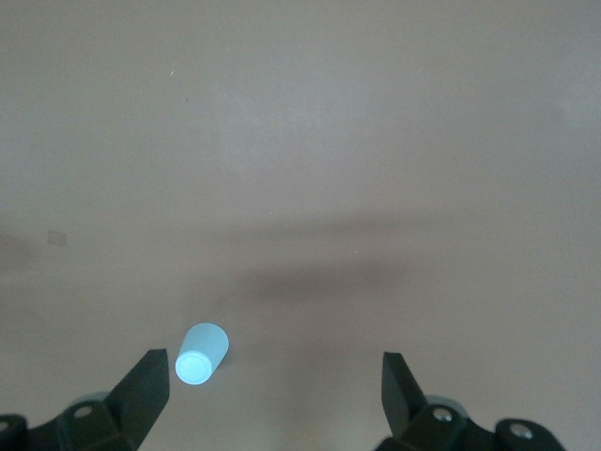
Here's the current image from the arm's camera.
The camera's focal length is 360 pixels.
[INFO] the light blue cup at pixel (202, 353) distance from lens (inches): 21.5
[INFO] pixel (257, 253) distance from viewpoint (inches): 23.7
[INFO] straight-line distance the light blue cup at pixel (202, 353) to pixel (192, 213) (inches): 8.6
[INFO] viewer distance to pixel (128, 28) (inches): 21.2
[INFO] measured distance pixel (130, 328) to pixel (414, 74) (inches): 24.6
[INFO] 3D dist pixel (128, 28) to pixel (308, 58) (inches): 10.7
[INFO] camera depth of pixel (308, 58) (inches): 21.6
